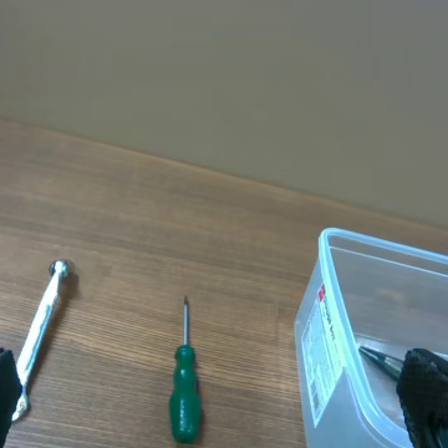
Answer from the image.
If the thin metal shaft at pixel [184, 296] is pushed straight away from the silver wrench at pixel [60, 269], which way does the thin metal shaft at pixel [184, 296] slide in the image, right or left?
right
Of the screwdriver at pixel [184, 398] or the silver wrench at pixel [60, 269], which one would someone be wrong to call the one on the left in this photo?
the screwdriver
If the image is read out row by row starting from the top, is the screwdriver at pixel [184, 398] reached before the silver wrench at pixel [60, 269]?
no
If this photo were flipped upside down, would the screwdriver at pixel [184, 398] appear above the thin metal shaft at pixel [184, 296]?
yes
